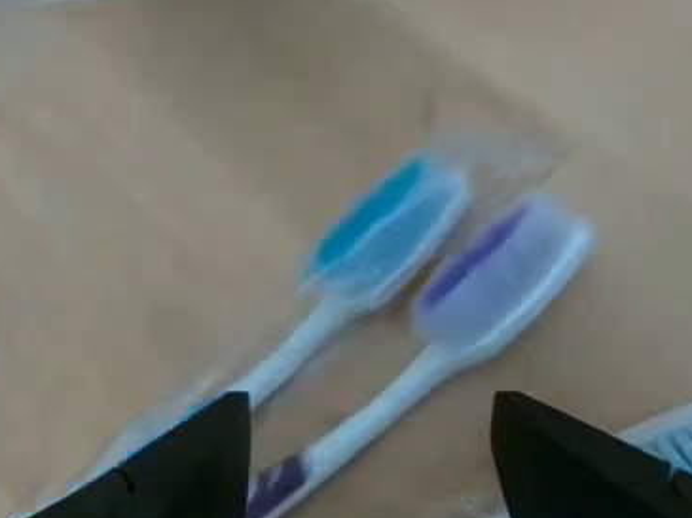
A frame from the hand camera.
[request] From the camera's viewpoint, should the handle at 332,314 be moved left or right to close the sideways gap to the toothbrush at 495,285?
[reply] right
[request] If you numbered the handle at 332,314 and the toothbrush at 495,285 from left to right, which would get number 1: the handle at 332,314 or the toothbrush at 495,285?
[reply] the handle
